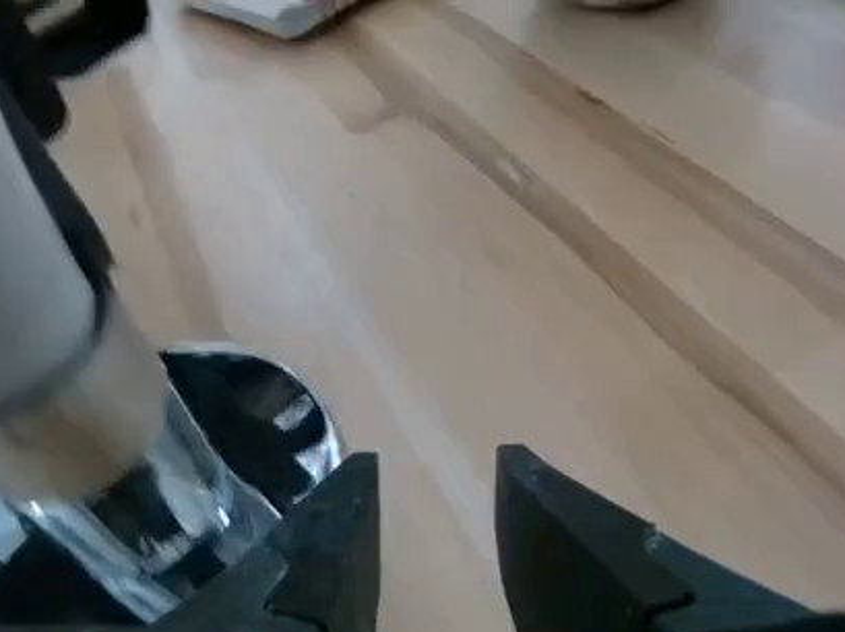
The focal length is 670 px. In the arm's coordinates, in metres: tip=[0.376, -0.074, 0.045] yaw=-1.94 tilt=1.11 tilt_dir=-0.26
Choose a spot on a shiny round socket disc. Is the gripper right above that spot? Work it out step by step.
Shiny round socket disc: at (27, 554)
Spot straight below the gripper: (465, 609)
Gap right in the picture ≈ -0.102 m
Gap up in the picture ≈ 0.015 m
Picture right, in the arm's axes = (cos(yaw), sin(yaw)) = (cos(-1.94), sin(-1.94)) = (-0.361, -0.933)
Picture up, in the arm's axes = (-sin(yaw), cos(yaw)) = (0.933, -0.361)
Move = gap right * picture right + gap up * picture up = -0.102 * (-0.361, -0.933) + 0.015 * (0.933, -0.361) = (0.051, 0.090) m
Goal = tip + move = (0.376, -0.074) + (0.051, 0.090) = (0.427, 0.016) m
Length of the move = sqrt(0.051^2 + 0.090^2) = 0.103 m
Lined up (within 0.02 m)? 0.103 >= 0.02, so no
